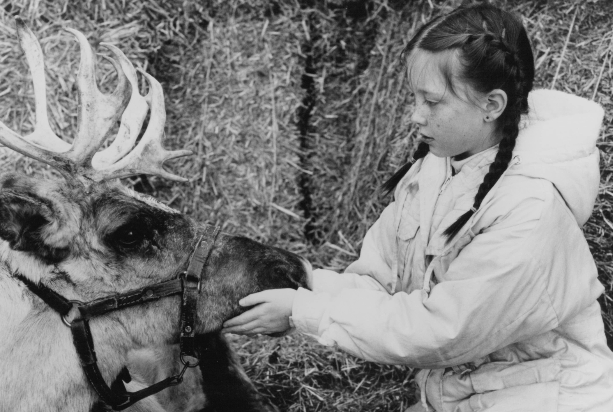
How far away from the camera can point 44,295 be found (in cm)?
256

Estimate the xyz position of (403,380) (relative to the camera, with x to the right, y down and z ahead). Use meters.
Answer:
(0.54, 0.97, 3.78)

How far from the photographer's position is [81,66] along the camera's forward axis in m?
2.89

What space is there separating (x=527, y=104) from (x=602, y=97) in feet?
3.98

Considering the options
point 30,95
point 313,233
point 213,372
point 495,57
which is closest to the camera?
point 495,57

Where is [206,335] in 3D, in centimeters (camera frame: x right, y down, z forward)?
(-42, 54, 284)

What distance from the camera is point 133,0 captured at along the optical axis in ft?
14.1

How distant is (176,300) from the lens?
2719mm

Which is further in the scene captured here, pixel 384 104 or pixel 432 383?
pixel 384 104

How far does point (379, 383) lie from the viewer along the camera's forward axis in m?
3.87

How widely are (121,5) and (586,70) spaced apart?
9.15 feet

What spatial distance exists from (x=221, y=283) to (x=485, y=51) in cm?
134

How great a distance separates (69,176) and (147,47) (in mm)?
1939

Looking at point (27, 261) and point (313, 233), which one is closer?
point (27, 261)

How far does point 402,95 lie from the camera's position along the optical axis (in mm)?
4404

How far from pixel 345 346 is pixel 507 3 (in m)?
2.49

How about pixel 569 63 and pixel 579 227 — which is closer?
pixel 579 227

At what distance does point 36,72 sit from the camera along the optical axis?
9.41ft

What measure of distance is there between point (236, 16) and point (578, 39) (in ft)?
7.00

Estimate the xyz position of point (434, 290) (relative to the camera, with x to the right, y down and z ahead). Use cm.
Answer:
(47, 31, 252)

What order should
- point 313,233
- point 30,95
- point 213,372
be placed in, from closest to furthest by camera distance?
point 213,372
point 30,95
point 313,233

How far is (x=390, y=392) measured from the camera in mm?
3760

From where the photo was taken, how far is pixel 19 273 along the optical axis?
2.59 metres
